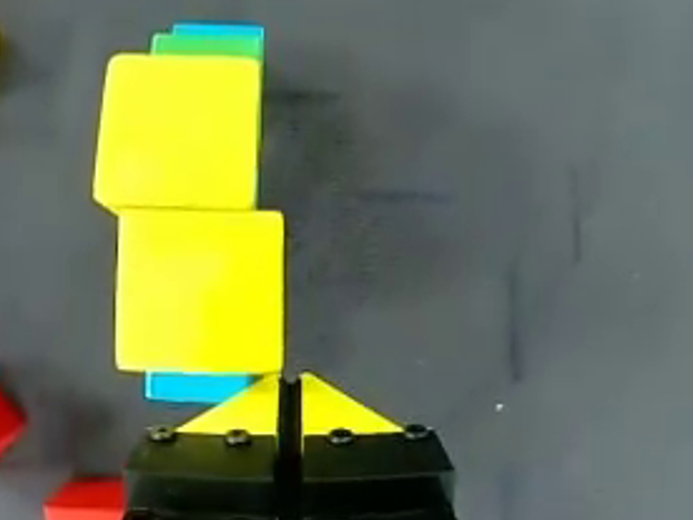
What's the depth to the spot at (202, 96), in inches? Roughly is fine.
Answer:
That's 4 in.
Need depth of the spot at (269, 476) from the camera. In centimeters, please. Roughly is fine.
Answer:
I'd say 8 cm.
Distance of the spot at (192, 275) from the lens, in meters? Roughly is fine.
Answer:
0.09 m.
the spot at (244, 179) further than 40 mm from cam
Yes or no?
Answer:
yes
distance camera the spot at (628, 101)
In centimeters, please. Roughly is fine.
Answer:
About 21 cm.
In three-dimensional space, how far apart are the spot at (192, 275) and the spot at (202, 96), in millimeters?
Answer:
Roughly 33 mm.
